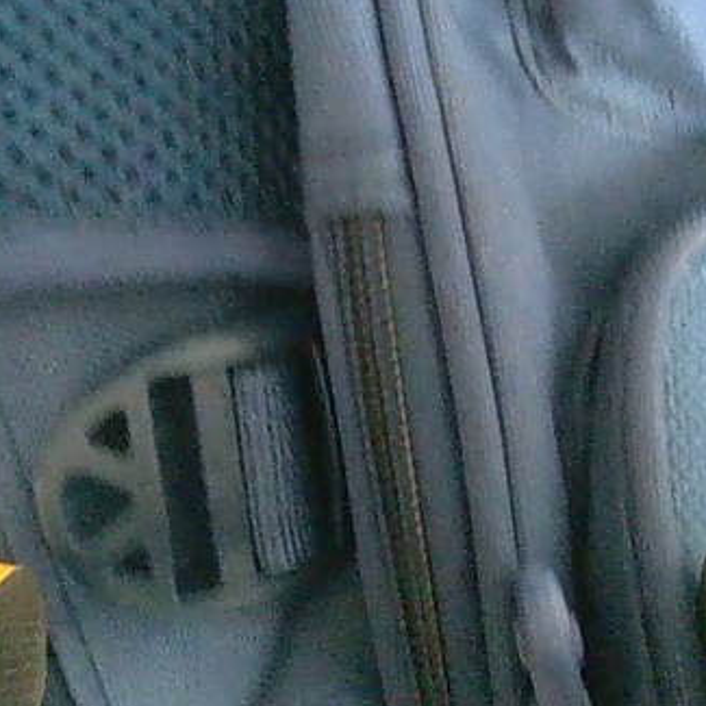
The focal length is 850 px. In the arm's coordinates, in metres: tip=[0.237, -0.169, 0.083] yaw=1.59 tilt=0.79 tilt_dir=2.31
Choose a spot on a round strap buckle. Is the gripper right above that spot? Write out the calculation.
Round strap buckle: pixel (157, 485)
Where the gripper would land: (359, 598)
Error right in the picture ~ -0.018 m
Error up in the picture ~ 0.012 m
Picture right, in the arm's axes = (cos(yaw), sin(yaw)) = (cos(1.59), sin(1.59)) = (-0.019, 1.000)
Picture up, in the arm's axes = (-sin(yaw), cos(yaw)) = (-1.000, -0.019)
Move = error right * picture right + error up * picture up = -0.018 * (-0.019, 1.000) + 0.012 * (-1.000, -0.019) = (-0.012, -0.018) m
New position = tip + move = (0.237, -0.169) + (-0.012, -0.018) = (0.225, -0.187) m
Distance to move = sqrt((-0.012)**2 + (-0.018)**2) = 0.022 m
Lined up (within 0.02 m)? 0.022 >= 0.02, so no
